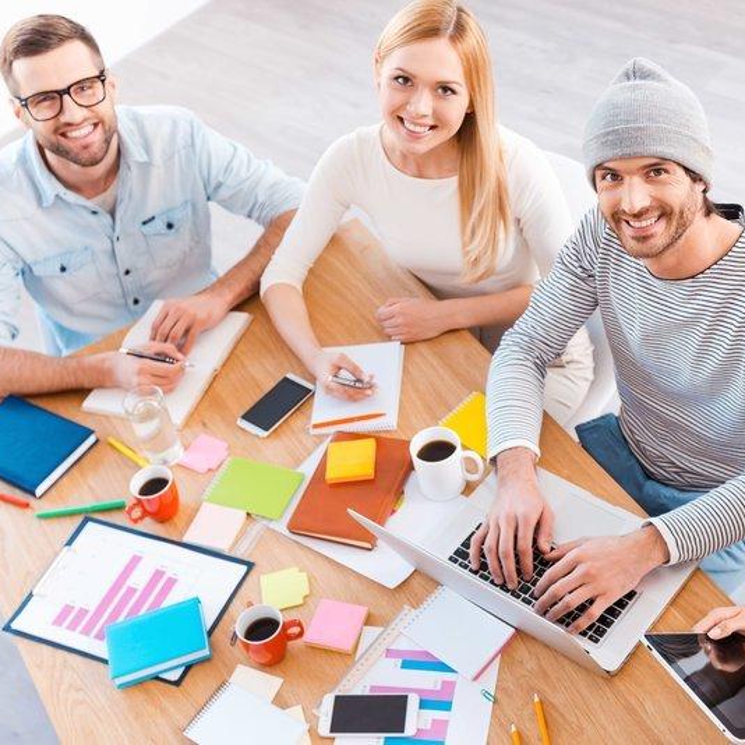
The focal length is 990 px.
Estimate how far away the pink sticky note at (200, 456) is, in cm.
183.7
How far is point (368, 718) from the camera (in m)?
1.46
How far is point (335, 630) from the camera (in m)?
1.56
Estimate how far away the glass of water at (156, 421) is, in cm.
183.2
